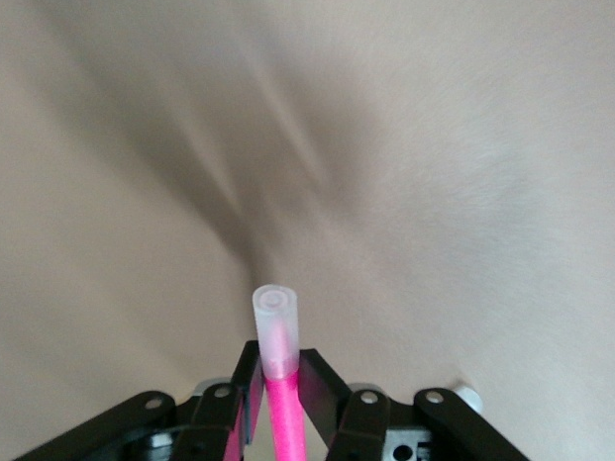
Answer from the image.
Tell me the distance from the camera to the point at (33, 50). (Unit: cm) Answer: ~16.1 centimeters
Depth to the point at (117, 448), please. (Unit: cm) Answer: ~9.6 centimeters
Is the point at (317, 99) less than 30 centimeters away from where the picture was taken? Answer: yes
If I'm looking through this camera, how far away is the point at (543, 335), in cm? Answer: ~21.1 centimeters
the depth at the point at (556, 237), in cm? Answer: ~17.9 centimeters
